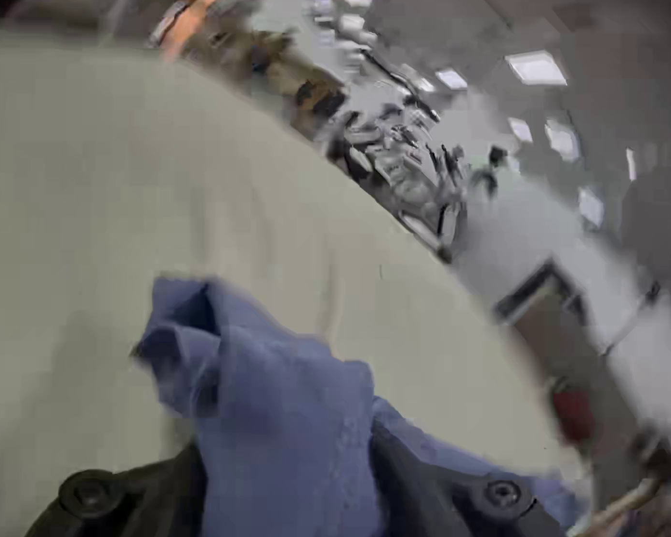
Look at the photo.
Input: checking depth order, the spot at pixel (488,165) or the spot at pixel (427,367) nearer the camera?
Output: the spot at pixel (427,367)
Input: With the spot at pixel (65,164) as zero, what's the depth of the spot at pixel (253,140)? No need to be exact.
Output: ~18 in
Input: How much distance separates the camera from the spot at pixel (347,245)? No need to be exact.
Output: ~23 in
